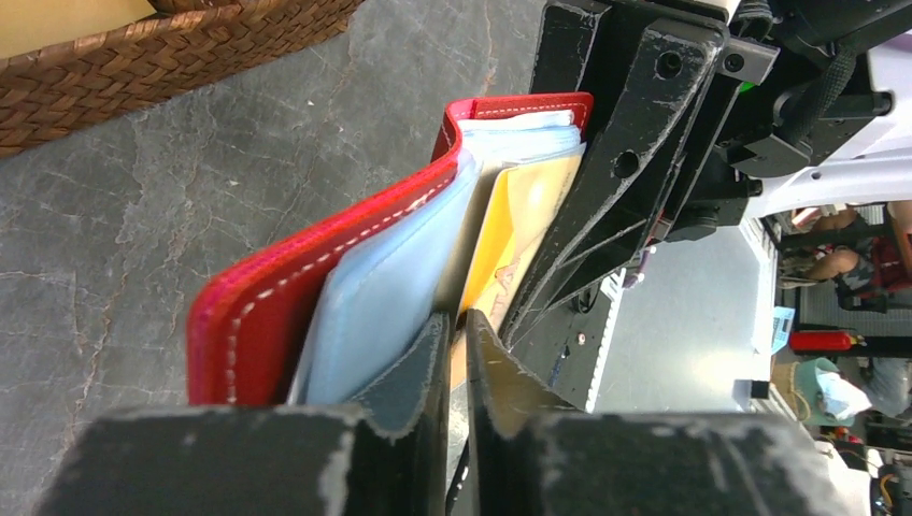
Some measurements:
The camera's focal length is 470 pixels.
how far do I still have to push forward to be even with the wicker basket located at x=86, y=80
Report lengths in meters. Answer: 0.080 m.
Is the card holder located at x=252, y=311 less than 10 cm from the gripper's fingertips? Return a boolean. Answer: True
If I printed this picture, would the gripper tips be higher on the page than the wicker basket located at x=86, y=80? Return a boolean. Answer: False.
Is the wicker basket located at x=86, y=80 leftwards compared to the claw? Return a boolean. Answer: True
